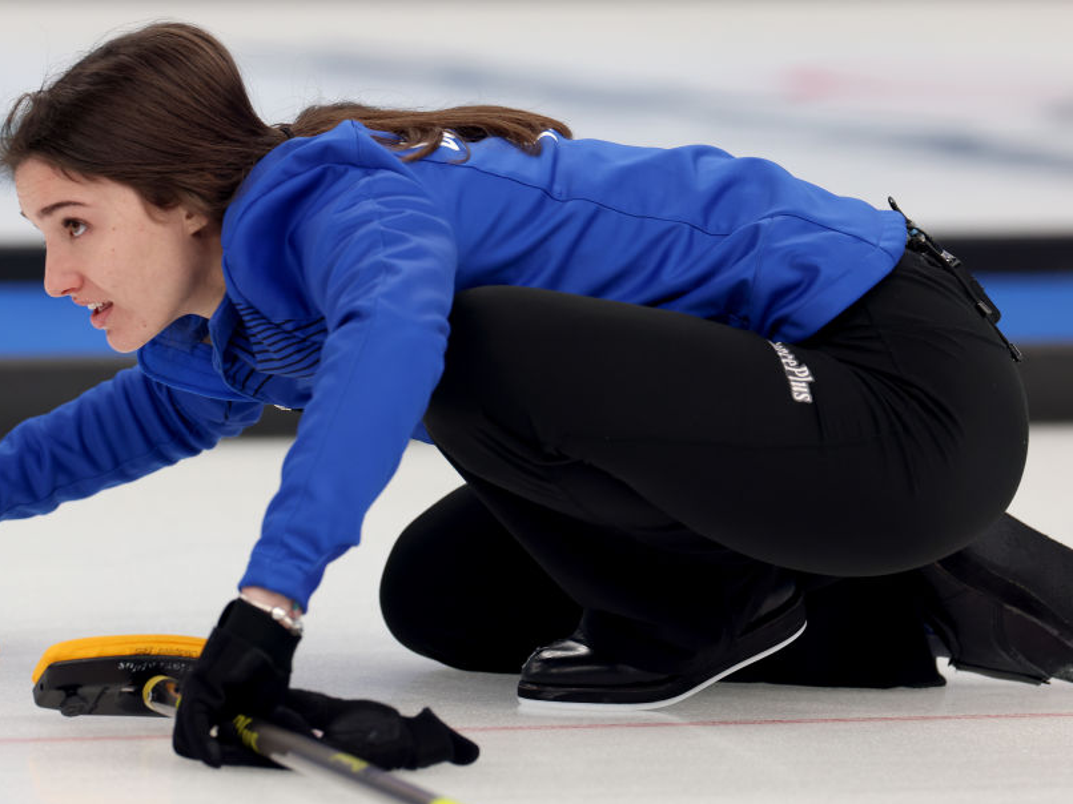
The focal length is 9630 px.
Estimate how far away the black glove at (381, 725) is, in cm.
734.1
